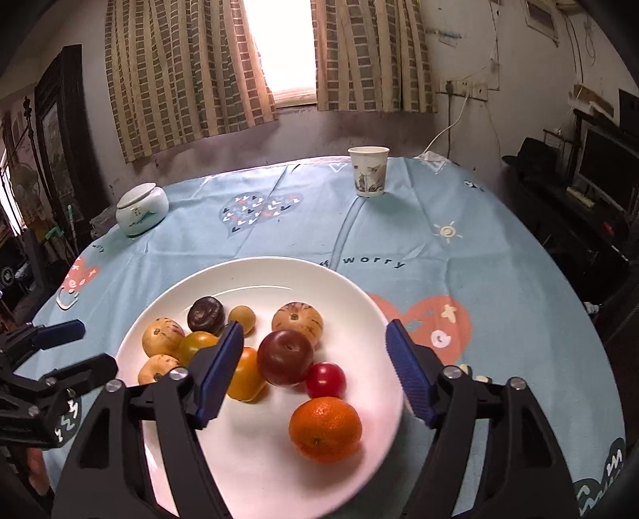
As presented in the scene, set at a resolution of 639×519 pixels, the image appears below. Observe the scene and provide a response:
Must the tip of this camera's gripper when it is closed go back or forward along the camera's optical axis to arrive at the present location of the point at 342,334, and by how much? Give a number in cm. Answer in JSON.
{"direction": "forward", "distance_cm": 7.3}

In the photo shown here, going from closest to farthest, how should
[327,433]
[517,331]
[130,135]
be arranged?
[327,433], [517,331], [130,135]

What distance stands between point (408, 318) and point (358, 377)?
7.8 cm

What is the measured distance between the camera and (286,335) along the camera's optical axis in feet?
0.510

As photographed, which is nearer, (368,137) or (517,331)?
(517,331)

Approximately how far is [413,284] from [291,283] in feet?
0.415

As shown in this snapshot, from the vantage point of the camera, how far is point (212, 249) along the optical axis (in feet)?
1.151

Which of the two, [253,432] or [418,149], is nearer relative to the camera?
[253,432]

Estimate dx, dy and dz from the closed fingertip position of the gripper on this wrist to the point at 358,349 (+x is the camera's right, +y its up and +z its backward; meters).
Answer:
(0.033, -0.034, -0.058)

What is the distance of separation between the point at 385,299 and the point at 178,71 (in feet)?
3.806

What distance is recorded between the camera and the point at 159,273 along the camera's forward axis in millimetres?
321

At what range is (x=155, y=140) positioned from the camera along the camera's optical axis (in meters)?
0.912

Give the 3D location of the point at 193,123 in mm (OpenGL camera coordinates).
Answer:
(-524, 591, -833)

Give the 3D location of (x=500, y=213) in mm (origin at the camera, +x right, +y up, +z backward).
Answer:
(291, 76, -303)

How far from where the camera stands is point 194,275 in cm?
25.0

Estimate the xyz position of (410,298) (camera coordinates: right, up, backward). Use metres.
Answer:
(0.095, -0.037, -0.231)

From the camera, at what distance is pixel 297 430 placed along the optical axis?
119 mm

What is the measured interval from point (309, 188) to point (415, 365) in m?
0.430

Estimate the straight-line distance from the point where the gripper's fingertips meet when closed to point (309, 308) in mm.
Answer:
66

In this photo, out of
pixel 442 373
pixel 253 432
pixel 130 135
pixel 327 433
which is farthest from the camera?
pixel 130 135

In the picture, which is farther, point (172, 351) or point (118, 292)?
point (118, 292)

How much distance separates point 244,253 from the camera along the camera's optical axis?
33.0cm

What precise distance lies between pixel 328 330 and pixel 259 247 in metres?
0.177

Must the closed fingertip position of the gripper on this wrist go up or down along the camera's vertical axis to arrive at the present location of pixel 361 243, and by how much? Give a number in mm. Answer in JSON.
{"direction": "up", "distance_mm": 59}

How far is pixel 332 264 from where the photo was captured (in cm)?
29.1

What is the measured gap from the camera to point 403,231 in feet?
1.051

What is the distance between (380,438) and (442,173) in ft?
1.634
